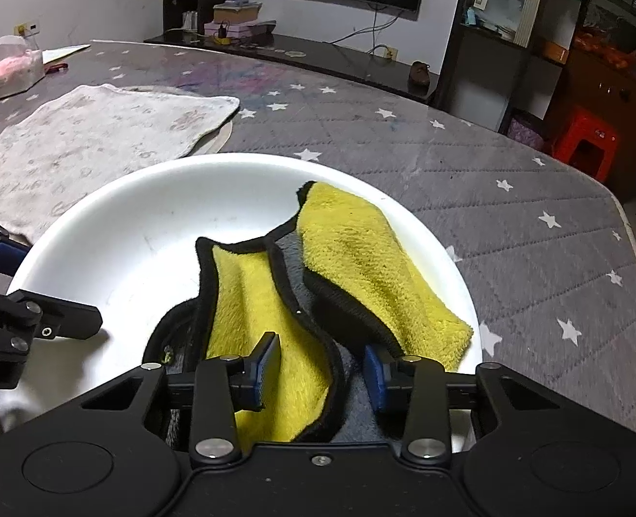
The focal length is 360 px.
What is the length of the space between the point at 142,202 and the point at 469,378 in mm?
200

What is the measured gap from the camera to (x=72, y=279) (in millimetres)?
166

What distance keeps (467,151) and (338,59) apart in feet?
5.756

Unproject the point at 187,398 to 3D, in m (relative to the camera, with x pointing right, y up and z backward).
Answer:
(-0.034, -0.036, -0.084)

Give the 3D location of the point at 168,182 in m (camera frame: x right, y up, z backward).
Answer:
(-0.095, 0.048, -0.212)

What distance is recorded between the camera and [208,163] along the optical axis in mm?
221

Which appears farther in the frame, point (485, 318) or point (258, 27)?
point (258, 27)

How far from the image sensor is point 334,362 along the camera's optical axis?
0.121 metres

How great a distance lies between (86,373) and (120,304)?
0.155 ft

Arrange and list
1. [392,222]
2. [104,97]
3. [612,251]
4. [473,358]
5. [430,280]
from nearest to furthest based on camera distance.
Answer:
[473,358], [430,280], [392,222], [612,251], [104,97]

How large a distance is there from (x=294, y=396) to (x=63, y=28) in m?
2.481

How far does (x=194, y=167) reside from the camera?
218 mm

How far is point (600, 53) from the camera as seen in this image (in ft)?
4.431

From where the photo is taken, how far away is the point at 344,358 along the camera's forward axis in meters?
0.126

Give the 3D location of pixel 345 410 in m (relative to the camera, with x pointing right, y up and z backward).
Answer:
(0.009, -0.050, -0.112)

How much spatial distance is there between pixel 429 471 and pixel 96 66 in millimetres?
736

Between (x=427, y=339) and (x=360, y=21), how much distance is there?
2376mm

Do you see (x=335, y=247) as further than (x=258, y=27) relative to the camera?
No

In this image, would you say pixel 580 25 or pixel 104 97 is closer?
pixel 104 97

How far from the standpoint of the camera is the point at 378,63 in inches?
74.68

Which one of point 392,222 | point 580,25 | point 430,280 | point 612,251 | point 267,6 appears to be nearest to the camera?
point 430,280

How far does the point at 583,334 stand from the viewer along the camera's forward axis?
20.5 centimetres

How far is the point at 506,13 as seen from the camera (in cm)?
127.1
